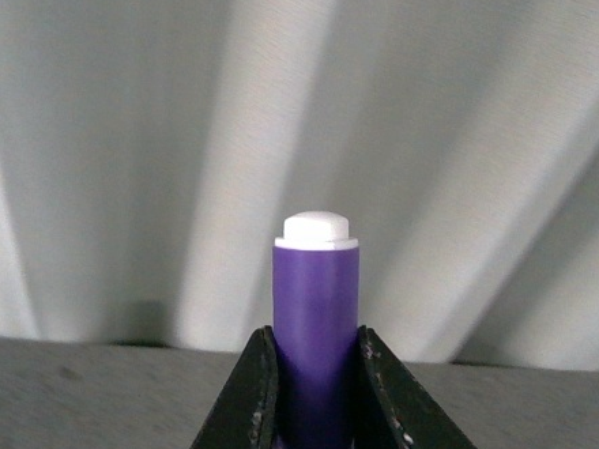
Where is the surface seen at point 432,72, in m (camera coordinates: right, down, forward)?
(0.079, -0.091, 0.333)

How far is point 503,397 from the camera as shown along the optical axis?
0.450 meters

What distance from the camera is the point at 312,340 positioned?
0.292 feet

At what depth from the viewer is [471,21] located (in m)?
0.313

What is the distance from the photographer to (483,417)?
42.9 cm

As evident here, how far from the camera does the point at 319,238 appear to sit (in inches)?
3.56

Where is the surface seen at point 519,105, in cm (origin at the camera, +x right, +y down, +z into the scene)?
(13.0, -7.1, 33.3)

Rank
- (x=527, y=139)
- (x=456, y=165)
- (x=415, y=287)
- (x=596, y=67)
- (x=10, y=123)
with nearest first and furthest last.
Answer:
1. (x=10, y=123)
2. (x=596, y=67)
3. (x=527, y=139)
4. (x=456, y=165)
5. (x=415, y=287)

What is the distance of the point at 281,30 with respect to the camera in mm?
253

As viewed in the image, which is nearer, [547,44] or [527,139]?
[547,44]

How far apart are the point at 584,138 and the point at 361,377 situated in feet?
1.002

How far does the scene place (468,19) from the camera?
31.2 centimetres

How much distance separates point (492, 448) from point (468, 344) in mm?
105

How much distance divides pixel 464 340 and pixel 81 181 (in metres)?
0.337

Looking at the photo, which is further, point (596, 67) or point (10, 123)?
point (596, 67)

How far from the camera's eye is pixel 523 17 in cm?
30.8

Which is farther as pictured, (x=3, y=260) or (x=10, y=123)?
(x=3, y=260)

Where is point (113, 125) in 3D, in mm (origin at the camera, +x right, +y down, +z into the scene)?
(-103, -55, 296)

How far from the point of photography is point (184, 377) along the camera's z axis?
38.7cm

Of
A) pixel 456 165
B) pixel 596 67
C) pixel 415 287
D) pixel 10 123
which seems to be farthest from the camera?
pixel 415 287

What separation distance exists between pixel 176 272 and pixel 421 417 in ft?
1.097

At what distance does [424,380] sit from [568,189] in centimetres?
18.2

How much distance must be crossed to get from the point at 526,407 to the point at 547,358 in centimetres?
6.8
